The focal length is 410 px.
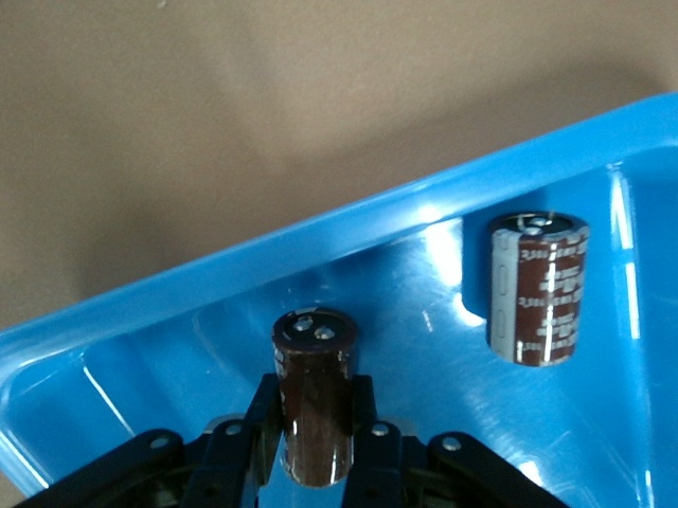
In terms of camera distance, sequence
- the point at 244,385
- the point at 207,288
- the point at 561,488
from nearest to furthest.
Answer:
the point at 207,288
the point at 244,385
the point at 561,488

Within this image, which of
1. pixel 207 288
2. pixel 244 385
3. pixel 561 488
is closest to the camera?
pixel 207 288

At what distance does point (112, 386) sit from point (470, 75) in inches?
6.92

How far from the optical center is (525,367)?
6.77 inches

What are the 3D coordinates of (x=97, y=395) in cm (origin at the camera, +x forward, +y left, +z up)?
(16.1, 9.6, -5.4)

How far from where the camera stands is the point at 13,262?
14.8 centimetres

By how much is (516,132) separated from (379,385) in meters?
0.111

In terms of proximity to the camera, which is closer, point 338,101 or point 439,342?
point 338,101

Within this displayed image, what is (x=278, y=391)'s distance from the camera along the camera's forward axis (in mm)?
151

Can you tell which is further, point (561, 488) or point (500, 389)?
point (561, 488)

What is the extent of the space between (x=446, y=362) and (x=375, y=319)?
0.121ft

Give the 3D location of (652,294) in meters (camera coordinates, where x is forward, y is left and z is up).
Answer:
(0.156, -0.118, -0.014)

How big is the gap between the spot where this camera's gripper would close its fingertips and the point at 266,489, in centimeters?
6.0

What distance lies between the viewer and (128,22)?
0.121 m

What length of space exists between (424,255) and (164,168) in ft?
0.313

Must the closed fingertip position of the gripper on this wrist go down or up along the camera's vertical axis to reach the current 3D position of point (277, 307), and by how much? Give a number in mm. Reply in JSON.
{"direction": "up", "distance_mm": 44}

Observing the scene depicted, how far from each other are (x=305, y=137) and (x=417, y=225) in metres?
0.051

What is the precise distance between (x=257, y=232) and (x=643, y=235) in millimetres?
140

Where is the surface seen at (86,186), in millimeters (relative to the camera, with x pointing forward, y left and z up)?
(139, 87, 24)

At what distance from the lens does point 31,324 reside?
122mm

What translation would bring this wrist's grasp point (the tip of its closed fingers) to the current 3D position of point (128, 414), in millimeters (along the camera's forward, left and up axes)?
(5, 78, -3)

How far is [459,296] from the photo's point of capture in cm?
15.8

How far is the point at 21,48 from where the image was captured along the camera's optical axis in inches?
4.81

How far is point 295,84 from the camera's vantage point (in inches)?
5.09

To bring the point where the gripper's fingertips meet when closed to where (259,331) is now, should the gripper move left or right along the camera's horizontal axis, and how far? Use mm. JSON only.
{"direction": "left", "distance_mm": 22}

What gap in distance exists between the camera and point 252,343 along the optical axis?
0.162 meters
